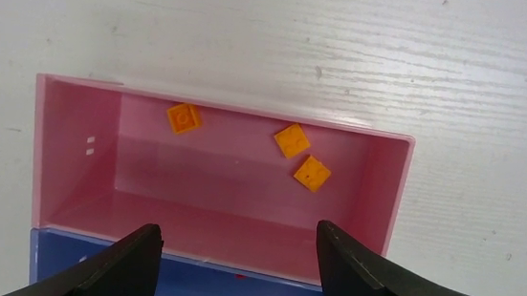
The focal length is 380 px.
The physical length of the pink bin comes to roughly 0.165 m.
